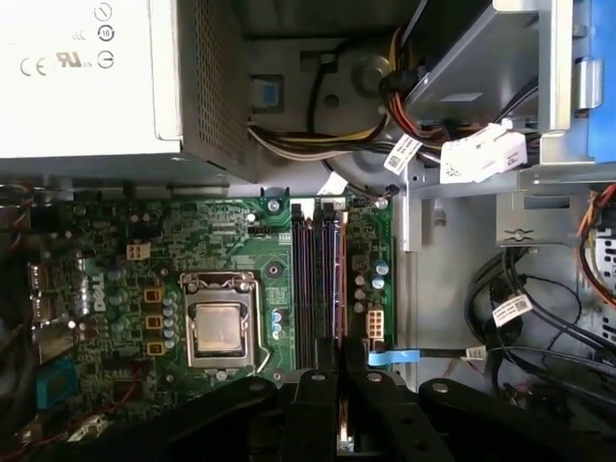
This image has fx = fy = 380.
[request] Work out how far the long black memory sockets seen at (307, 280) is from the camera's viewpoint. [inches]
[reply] Around 10.0 in.
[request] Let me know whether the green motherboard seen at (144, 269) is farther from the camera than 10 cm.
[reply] Yes.
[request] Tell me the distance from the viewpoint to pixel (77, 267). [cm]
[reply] Around 25.9 cm.
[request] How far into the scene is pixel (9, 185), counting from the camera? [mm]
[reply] Around 196 mm.
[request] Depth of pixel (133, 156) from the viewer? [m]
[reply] Around 0.117 m.
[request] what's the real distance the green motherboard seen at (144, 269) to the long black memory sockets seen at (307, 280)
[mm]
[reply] Around 111 mm.
